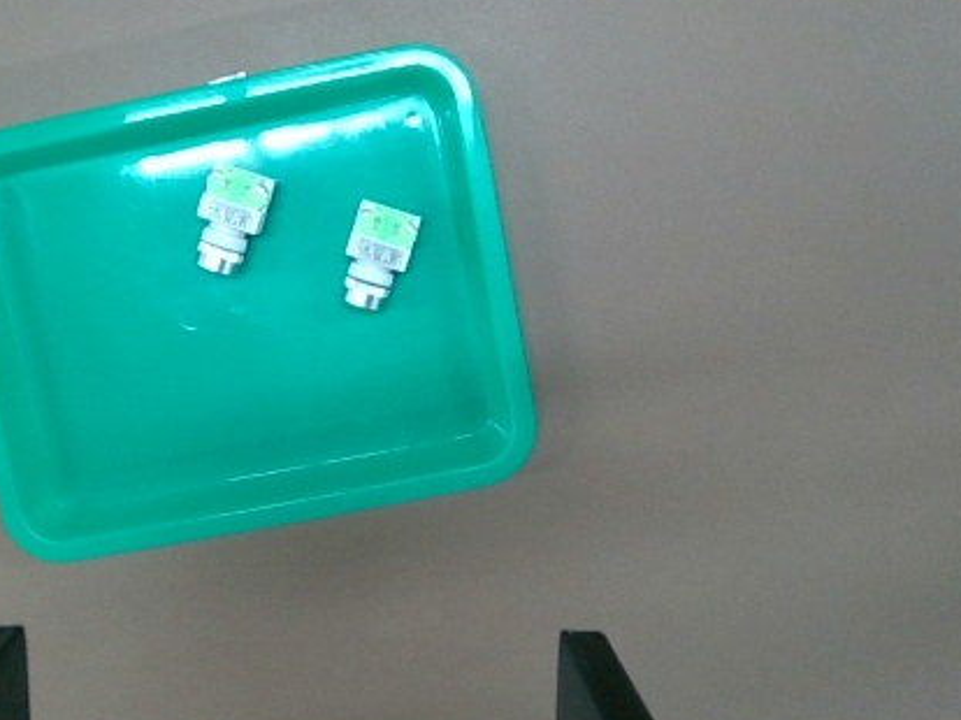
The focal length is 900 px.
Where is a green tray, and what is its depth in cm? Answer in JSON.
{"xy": [163, 402], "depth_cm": 57.1}
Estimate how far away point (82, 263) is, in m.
0.56
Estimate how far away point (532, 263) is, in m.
0.56
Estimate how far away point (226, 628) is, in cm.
58.7
